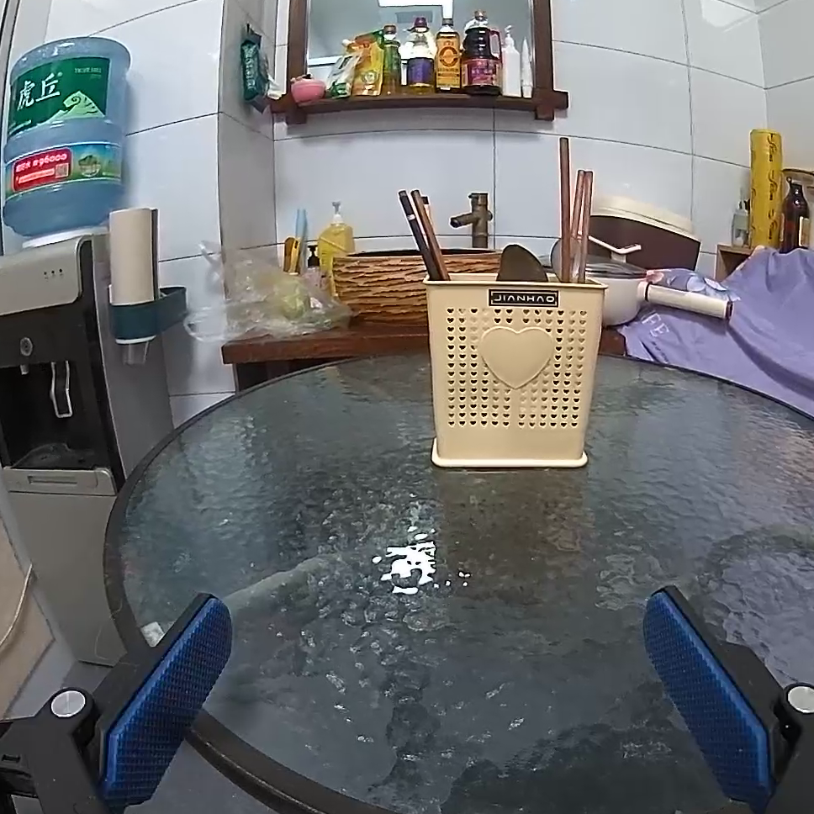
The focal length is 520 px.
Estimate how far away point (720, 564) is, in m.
0.30
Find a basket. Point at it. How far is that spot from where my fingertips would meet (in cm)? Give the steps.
Where the fingertips would meet: pixel (438, 580), depth ≈ 13.1 cm
Basket: pixel (512, 348), depth ≈ 39.0 cm
Forward = object depth − fingertip depth = 39.0 − 13.1 = 25.9 cm
Right of the fingertips ≈ 5.6 cm
Down from the fingertips ≈ -11.0 cm
Total distance = √(forward² + right² + down²) = √(25.9² + 5.6² + (-11.0)²) = 28.7 cm
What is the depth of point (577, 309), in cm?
37.5
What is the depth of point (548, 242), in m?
1.31
